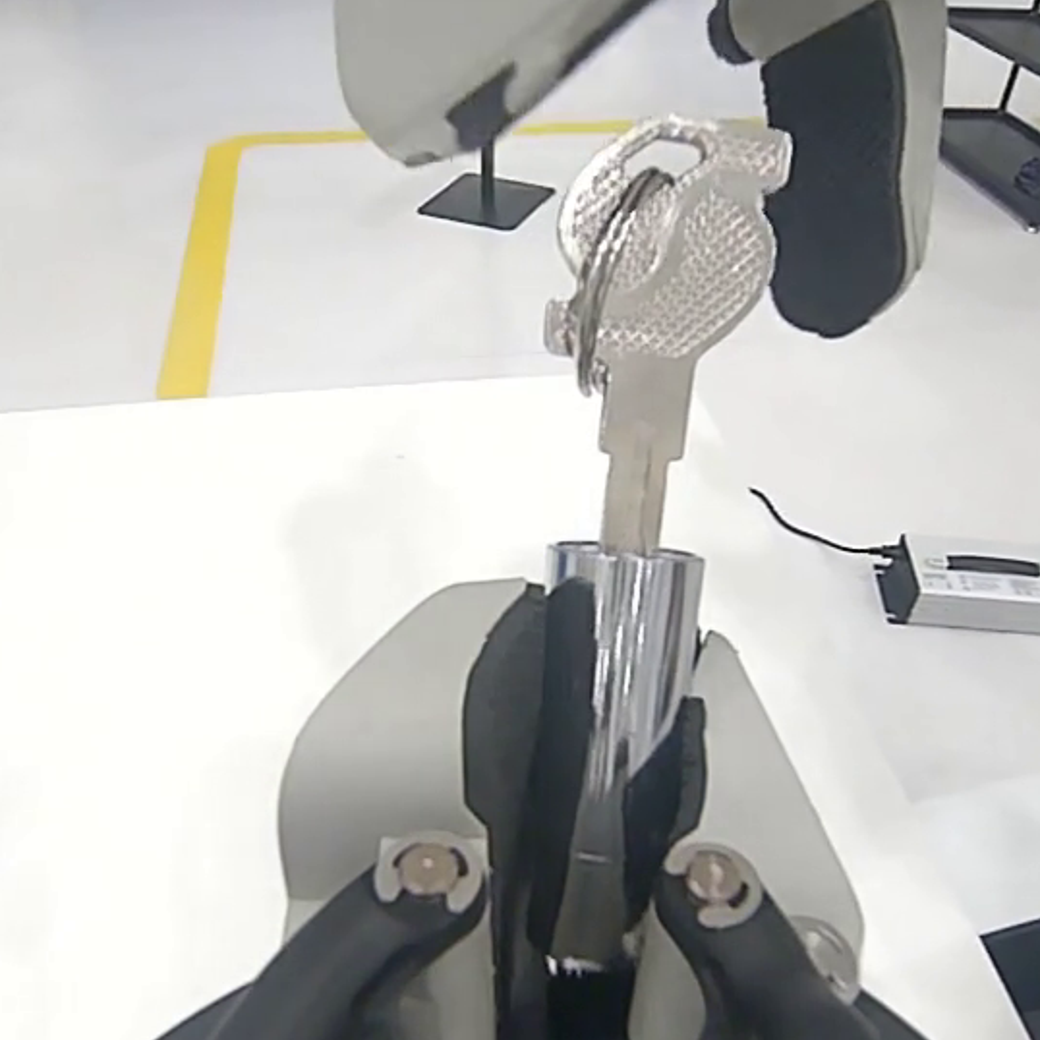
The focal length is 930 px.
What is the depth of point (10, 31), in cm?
353.9
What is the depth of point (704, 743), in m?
0.106
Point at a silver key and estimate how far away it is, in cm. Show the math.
Pixel: (673, 256)
Edge pixels: (619, 550), (685, 120)
Size in the image = sqrt((685 - 619)**2 + (550 - 120)**2) = 435 px
Real size ~ 5.0 cm
Distance from the camera = focal length * real size / size in the image = 930 * 5.0 / 435 = 10.7 cm
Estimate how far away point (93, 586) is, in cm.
52.1
